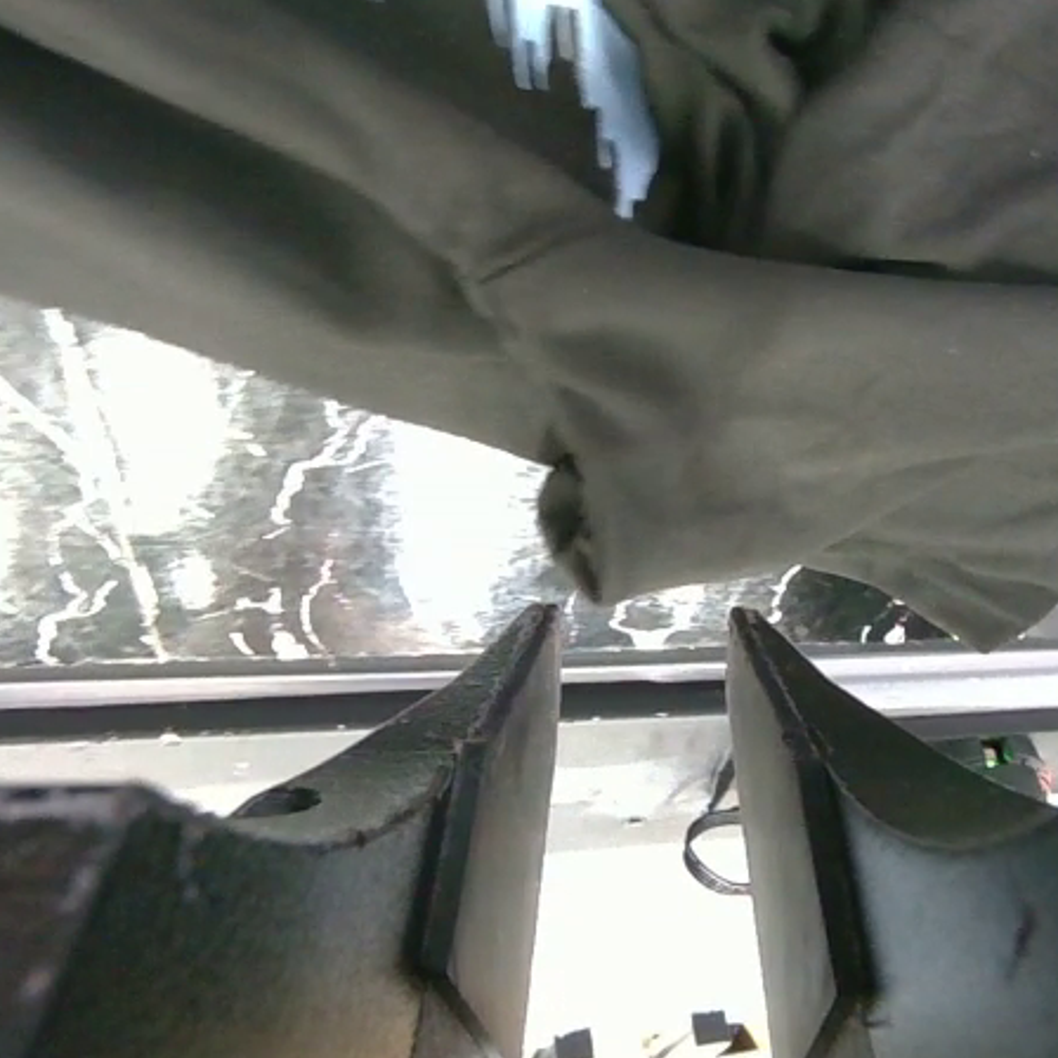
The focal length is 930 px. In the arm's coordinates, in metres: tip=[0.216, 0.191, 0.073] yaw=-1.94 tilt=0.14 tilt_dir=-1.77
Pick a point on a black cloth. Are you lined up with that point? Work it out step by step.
Black cloth: at (1004, 270)
Where the gripper would land: (625, 553)
Offset right in the image ~ 0.063 m
Offset up in the image ~ 0.039 m
Image right, in the arm's axes = (cos(yaw), sin(yaw)) = (cos(-1.94), sin(-1.94)) = (-0.361, -0.933)
Image up, in the arm's axes = (-sin(yaw), cos(yaw)) = (0.933, -0.361)
Move = offset right * image right + offset up * image up = 0.063 * (-0.361, -0.933) + 0.039 * (0.933, -0.361) = (0.014, -0.073) m
Goal = tip + move = (0.216, 0.191) + (0.014, -0.073) = (0.230, 0.118) m
Length of the move = sqrt(0.014**2 + (-0.073)**2) = 0.074 m
Lined up (within 0.02 m)? 0.074 >= 0.02, so no
